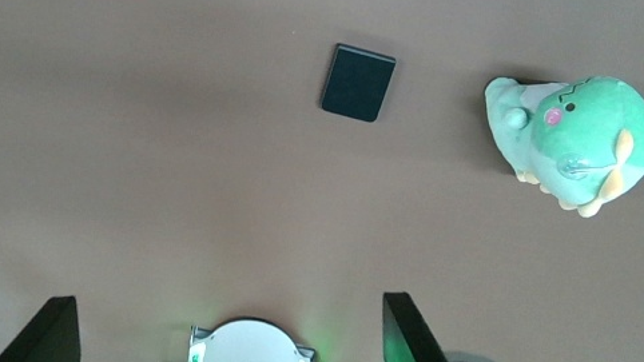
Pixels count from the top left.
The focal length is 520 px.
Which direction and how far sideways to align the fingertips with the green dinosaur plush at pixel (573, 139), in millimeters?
295mm to the right.
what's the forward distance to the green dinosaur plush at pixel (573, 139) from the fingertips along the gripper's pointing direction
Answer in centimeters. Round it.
That'd be 30cm.
